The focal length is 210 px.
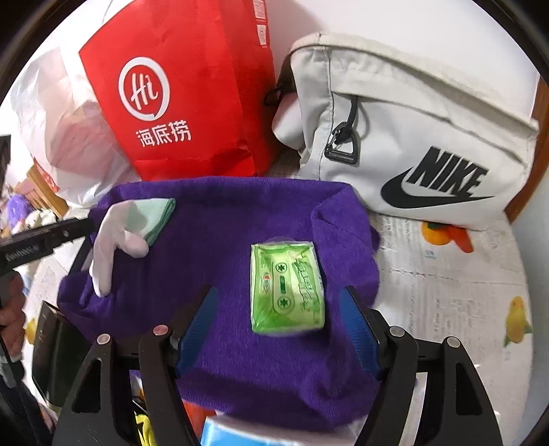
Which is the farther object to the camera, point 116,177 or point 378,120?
point 116,177

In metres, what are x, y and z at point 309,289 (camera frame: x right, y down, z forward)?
(0.023, 0.042, 0.153)

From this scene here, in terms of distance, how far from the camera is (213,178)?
0.734ft

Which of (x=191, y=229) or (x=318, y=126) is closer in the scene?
(x=318, y=126)

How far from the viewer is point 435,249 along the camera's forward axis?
187 mm

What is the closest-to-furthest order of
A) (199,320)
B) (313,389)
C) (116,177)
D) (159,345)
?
(159,345)
(199,320)
(313,389)
(116,177)

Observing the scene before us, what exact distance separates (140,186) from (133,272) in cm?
12.2

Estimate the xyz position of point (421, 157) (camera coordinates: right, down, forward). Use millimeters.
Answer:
(126, -67, 146)

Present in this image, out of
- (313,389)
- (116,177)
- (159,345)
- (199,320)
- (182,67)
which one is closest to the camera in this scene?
(159,345)

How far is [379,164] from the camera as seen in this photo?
168 mm

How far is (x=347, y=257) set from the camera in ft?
0.509

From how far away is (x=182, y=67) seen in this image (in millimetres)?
137

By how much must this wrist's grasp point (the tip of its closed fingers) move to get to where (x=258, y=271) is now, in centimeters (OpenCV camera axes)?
(-1.7, -0.6, 3.6)

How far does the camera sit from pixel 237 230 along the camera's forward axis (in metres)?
0.218

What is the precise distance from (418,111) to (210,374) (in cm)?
27.9

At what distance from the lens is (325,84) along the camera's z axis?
6.06 inches

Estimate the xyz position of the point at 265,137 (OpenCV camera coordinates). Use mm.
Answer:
(-16, -116, 237)

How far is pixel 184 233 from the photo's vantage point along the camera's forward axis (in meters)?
0.225

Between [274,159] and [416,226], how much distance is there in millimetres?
202

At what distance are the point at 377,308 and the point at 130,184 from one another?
344mm

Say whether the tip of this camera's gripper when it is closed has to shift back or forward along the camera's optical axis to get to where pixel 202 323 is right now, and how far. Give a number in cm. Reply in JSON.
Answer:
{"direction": "back", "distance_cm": 4.4}

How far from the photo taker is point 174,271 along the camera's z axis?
0.648 feet

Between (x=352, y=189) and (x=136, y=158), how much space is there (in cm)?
30.5

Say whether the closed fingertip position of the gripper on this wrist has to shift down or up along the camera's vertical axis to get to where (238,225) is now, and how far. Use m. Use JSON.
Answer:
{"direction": "up", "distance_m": 0.045}

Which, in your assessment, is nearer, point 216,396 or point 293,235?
point 216,396

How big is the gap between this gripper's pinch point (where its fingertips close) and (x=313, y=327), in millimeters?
39

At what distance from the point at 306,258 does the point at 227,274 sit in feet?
0.250
